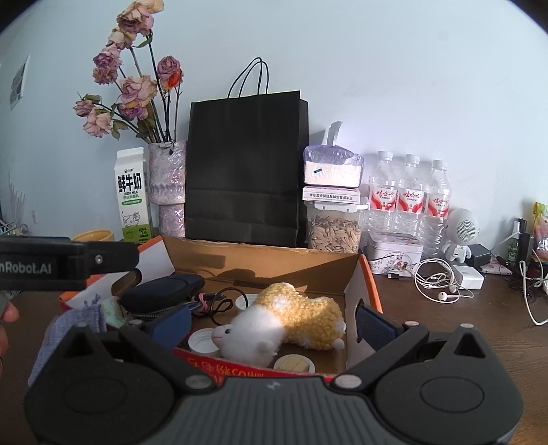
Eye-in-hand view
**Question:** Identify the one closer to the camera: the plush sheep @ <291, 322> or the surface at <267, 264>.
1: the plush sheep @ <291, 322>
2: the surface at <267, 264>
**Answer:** 1: the plush sheep @ <291, 322>

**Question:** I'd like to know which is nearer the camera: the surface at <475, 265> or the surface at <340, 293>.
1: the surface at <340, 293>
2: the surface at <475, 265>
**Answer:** 1: the surface at <340, 293>

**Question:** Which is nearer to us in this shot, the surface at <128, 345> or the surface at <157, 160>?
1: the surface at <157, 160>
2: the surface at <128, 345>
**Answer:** 2: the surface at <128, 345>

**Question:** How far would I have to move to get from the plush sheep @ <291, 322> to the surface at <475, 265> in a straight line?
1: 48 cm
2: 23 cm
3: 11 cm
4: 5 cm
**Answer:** 1: 48 cm

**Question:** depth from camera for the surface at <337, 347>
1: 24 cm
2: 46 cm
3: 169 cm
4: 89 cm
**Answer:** 1: 24 cm

